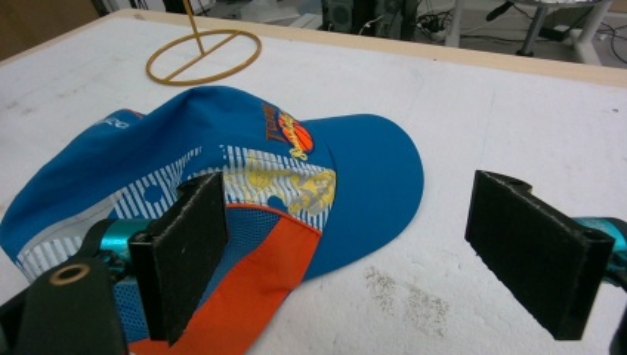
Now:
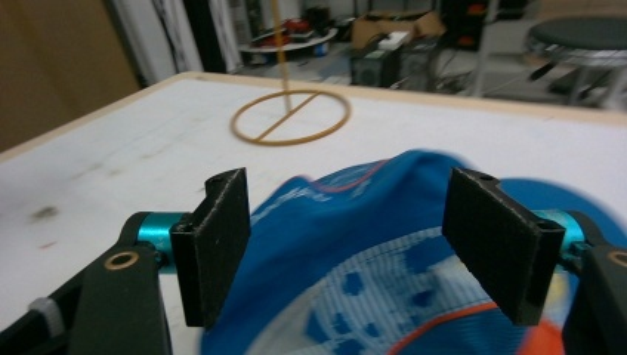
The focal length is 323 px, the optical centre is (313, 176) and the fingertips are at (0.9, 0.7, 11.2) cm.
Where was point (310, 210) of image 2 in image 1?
[92, 133]
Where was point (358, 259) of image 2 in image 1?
[155, 176]
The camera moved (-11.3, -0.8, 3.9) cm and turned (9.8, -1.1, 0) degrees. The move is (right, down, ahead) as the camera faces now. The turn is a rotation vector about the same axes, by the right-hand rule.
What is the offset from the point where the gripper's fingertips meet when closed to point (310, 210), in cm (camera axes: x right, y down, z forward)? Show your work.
Same point in image 1: (92, 133)
Lens distortion: small
Corrected for the turn = (92, 133) rotated by (-9.8, 1.1, 0) degrees = (103, 189)
Parallax in x = 103 - 310 = -207 px
Pixels from centre = 103 - 313 = -210 px
Depth = (focal length * move right - pixels from centre * move ahead) / parallax = (323 * (-11.3) - (-210) * 3.9) / (-207) = (-3649.9 - (-819)) / (-207) = -2830.9 / (-207) = 13.7 cm
Right of the camera = (x - centre x) * depth / focal length = (310 - 313) * 13.7 / 323 = -0.1 cm
Down from the camera = (y - centre y) * depth / focal length = (210 - 176) * 13.7 / 323 = 1.4 cm
Offset = (right, down, depth) - fingertips = (-0.1, 1.4, 13.7) - (0.9, 0.7, 11.2) = (-1.0, 0.7, 2.5) cm
Between the fingers? no
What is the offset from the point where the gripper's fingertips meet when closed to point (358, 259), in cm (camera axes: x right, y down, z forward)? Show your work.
Same point in image 1: (155, 176)
Lens distortion: small
Corrected for the turn = (155, 176) rotated by (-9.8, 1.1, 0) degrees = (160, 232)
Parallax in x = 160 - 358 = -198 px
Pixels from centre = 160 - 313 = -153 px
Depth = (focal length * move right - pixels from centre * move ahead) / parallax = (323 * (-11.3) - (-153) * 3.9) / (-198) = (-3649.9 - (-596.7)) / (-198) = -3053.2 / (-198) = 15.4 cm
Right of the camera = (x - centre x) * depth / focal length = (358 - 313) * 15.4 / 323 = 2.1 cm
Down from the camera = (y - centre y) * depth / focal length = (259 - 176) * 15.4 / 323 = 4.0 cm
Offset = (right, down, depth) - fingertips = (2.1, 4.0, 15.4) - (0.9, 0.7, 11.2) = (1.2, 3.3, 4.2) cm
Between the fingers? no
